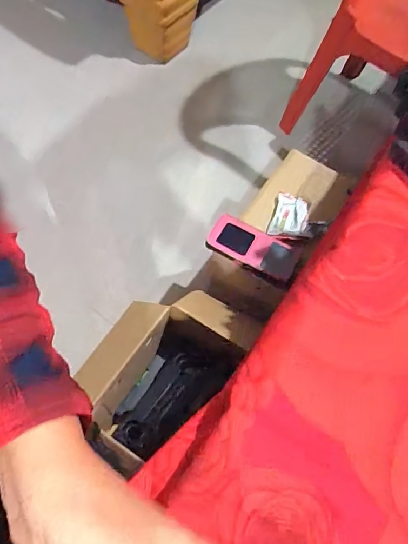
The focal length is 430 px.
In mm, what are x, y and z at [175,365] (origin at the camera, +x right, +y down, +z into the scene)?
(-55, 180, 816)

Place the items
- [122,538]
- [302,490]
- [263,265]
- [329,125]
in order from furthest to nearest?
[329,125] → [263,265] → [302,490] → [122,538]

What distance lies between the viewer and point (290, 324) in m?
0.408

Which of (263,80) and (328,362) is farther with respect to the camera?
(263,80)

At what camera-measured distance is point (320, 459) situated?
337mm

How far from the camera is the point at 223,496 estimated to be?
31.3 cm

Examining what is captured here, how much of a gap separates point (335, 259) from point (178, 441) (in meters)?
0.235

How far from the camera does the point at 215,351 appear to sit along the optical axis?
0.813 meters

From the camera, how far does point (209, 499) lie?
31.1 centimetres

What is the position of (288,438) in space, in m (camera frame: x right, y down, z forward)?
(0.068, 0.134, 0.341)

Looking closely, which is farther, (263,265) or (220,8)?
(220,8)

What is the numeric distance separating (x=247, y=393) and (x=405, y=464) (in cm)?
13.9

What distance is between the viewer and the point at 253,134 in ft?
4.299

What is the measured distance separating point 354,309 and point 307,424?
0.404 ft

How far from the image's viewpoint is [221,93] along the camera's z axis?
169.5 centimetres

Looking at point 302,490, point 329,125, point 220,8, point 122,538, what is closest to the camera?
point 122,538

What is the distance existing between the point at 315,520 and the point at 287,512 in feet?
0.075

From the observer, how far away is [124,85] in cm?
152.0

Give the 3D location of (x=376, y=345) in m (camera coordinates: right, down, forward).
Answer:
(0.159, 0.068, 0.394)

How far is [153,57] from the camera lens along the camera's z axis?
58.56 inches

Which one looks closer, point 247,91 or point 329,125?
point 329,125

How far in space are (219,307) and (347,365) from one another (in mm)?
448

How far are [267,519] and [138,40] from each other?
152.7 centimetres
